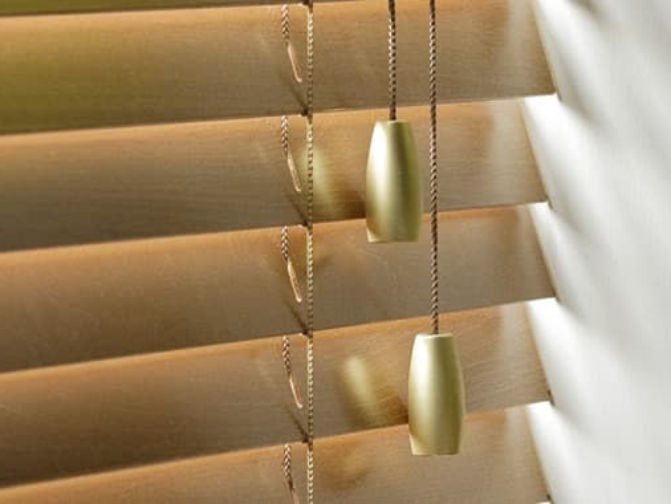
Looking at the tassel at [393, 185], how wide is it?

Just about 2.2 centimetres.

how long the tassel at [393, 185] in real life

Maybe 4.8 centimetres.

